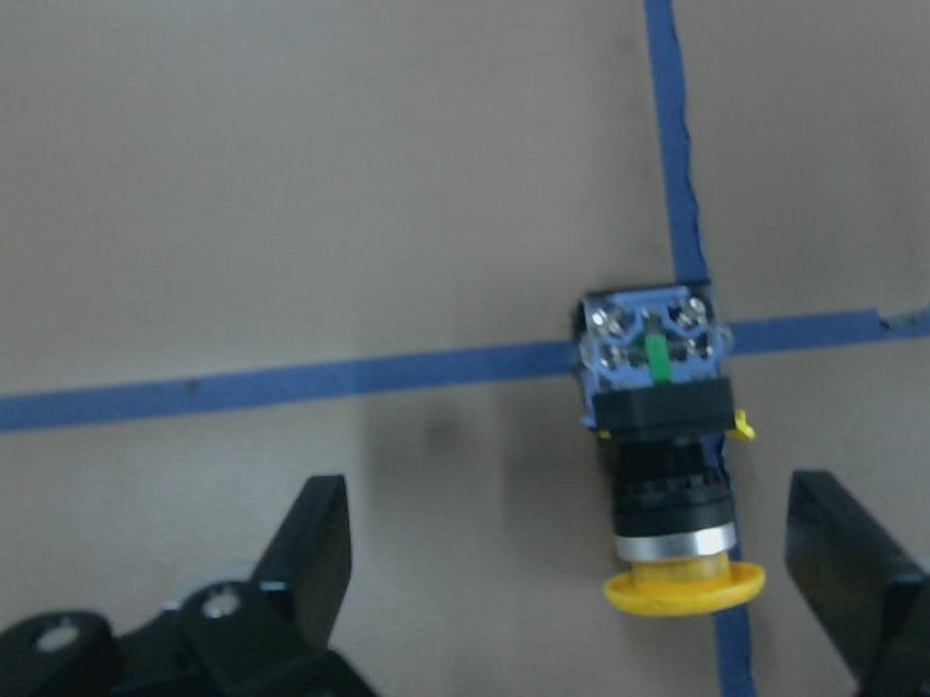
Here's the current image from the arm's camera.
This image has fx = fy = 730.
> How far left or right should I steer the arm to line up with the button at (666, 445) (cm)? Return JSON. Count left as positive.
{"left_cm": -2.5}
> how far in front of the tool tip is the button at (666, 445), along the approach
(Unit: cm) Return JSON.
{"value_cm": 1.8}
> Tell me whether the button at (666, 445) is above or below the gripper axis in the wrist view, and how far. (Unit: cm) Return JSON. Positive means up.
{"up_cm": 0.5}
